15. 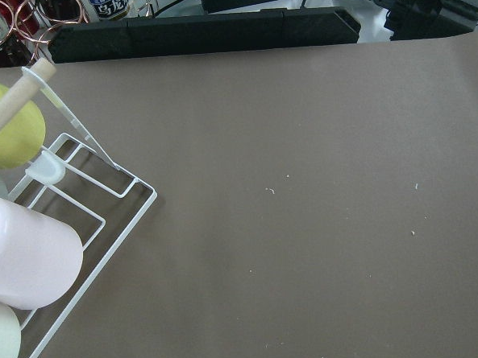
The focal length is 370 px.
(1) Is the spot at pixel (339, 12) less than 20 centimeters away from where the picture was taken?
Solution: nope
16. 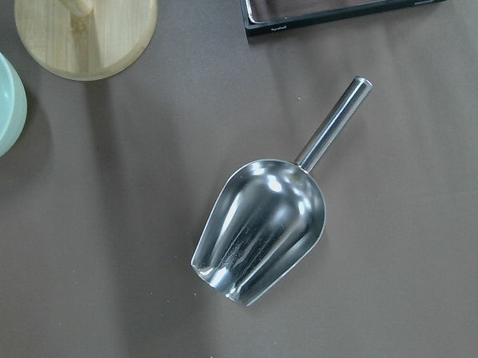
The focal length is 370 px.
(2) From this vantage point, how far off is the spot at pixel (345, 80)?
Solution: Close to 38.0 centimeters.
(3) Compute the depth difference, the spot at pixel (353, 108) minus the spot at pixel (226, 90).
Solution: Close to -5.8 centimeters.
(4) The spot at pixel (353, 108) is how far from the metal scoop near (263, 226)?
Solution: Estimated: 13.6 centimeters.
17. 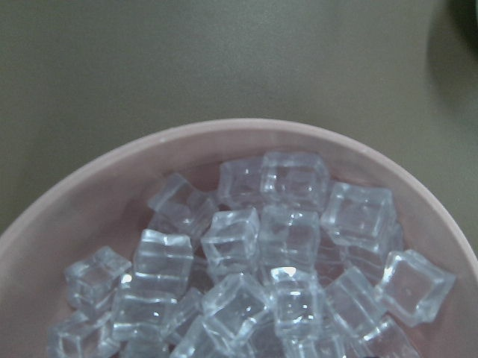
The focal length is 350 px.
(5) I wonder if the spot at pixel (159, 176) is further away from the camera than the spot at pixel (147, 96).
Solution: nope
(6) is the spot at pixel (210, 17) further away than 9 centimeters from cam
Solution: yep
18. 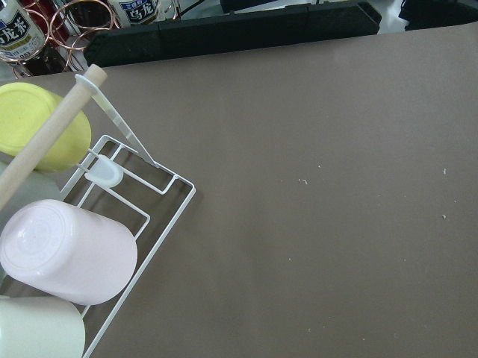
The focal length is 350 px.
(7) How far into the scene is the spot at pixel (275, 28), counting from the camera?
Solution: I'd estimate 44.3 centimeters.
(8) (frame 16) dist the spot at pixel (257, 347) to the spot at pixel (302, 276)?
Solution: Estimated: 8.3 centimeters.
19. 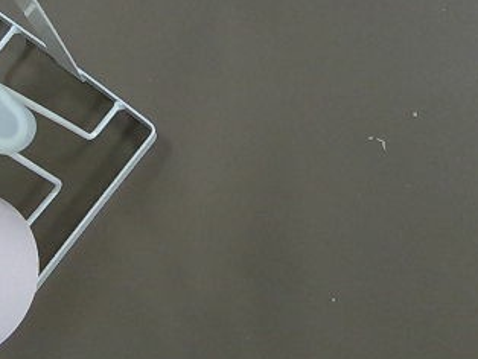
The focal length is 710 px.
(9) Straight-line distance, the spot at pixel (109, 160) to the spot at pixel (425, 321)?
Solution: Around 19.3 centimeters.
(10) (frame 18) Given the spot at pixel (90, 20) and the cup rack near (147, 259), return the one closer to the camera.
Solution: Looks like the cup rack near (147, 259).
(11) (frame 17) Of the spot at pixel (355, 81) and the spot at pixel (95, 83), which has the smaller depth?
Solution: The closer one is the spot at pixel (95, 83).
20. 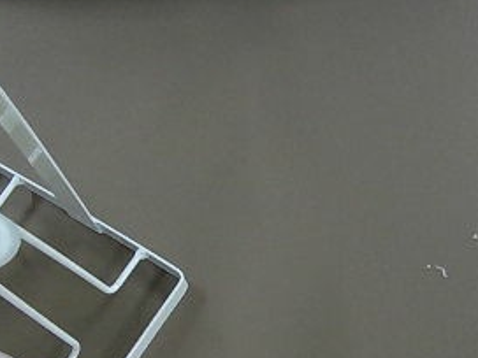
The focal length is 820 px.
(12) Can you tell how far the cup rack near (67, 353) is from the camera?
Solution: It's roughly 40.1 centimeters from the lens.
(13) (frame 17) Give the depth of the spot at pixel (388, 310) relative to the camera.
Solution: Estimated at 15.6 centimeters.
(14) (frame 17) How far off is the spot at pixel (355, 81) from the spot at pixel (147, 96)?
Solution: Around 13.6 centimeters, point to point.
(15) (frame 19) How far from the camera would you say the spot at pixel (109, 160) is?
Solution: About 40.0 centimeters from the camera.
